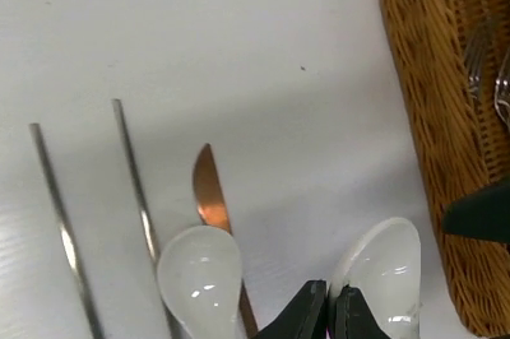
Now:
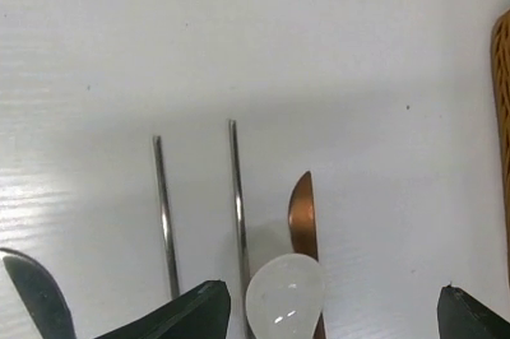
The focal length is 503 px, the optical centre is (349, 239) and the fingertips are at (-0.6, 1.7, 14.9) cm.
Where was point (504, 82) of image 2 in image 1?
[396, 33]
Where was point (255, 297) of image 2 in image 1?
[167, 276]
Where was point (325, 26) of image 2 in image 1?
out of view
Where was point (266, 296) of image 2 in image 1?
[178, 274]
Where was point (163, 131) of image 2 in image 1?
[41, 118]
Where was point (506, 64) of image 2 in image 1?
[395, 14]
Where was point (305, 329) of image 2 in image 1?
[227, 301]
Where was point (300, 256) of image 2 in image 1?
[207, 229]
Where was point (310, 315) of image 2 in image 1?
[230, 286]
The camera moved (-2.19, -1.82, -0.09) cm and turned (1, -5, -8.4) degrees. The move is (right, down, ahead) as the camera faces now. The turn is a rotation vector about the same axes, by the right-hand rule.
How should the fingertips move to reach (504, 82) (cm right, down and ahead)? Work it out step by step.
In image 1: (396, 33)
Lens distortion: small
Corrected for the turn = (396, 33) rotated by (-1, 5, 8.4) degrees = (469, 53)
Parallax in x = 469 - 504 = -35 px
Pixels from centre = 469 - 349 = 120 px
Depth = (focal length × move right - pixels from centre × move ahead) / parallax = (503 × (-2.19) - 120 × (-0.09)) / (-35) = (-1101.57 - (-10.8)) / (-35) = -1090.77 / (-35) = 31.2 cm
Right of the camera = (x - centre x) × depth / focal length = (504 - 349) × 31.2 / 503 = 9.6 cm
Down from the camera = (y - centre y) × depth / focal length = (82 - 239) × 31.2 / 503 = -9.7 cm
Offset = (right, down, depth) - fingertips = (9.6, -9.7, 31.2) - (-0.6, 1.7, 14.9) = (10.2, -11.4, 16.3) cm
Between the fingers? no
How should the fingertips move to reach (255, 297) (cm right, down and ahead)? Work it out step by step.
In image 1: (167, 276)
Lens distortion: small
Corrected for the turn = (167, 276) rotated by (-1, 5, 8.4) degrees = (211, 261)
Parallax in x = 211 - 255 = -44 px
Pixels from centre = 211 - 349 = -138 px
Depth = (focal length × move right - pixels from centre × move ahead) / parallax = (503 × (-2.19) - (-138) × (-0.09)) / (-44) = (-1101.57 - 12.42) / (-44) = -1113.99 / (-44) = 25.3 cm
Right of the camera = (x - centre x) × depth / focal length = (255 - 349) × 25.3 / 503 = -4.7 cm
Down from the camera = (y - centre y) × depth / focal length = (297 - 239) × 25.3 / 503 = 2.9 cm
Offset = (right, down, depth) - fingertips = (-4.7, 2.9, 25.3) - (-0.6, 1.7, 14.9) = (-4.1, 1.2, 10.4) cm
Between the fingers? no
